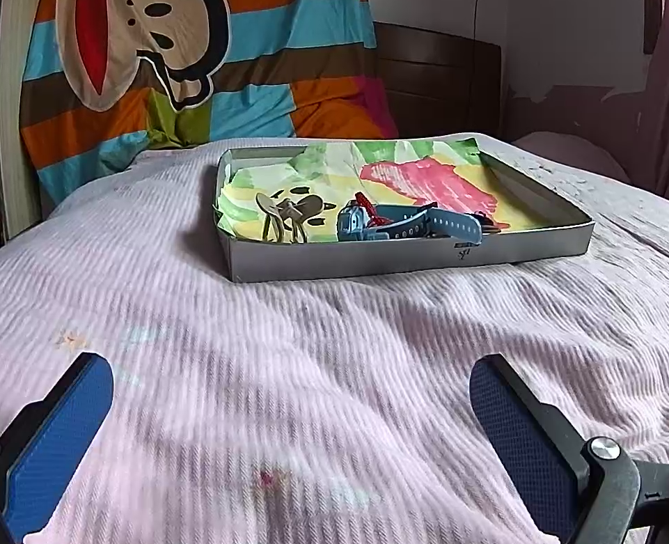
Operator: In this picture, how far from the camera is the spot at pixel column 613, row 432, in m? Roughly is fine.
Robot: ~0.20 metres.
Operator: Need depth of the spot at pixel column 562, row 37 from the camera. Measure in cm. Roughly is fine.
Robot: ~134 centimetres.
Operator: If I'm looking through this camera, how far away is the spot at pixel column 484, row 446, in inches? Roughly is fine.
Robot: ~8 inches.
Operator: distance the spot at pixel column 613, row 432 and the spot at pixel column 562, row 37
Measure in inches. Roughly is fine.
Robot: ~67 inches.
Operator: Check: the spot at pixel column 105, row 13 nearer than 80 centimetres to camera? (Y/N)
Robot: N.
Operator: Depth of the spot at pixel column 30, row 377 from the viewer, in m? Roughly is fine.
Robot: ~0.14 metres.
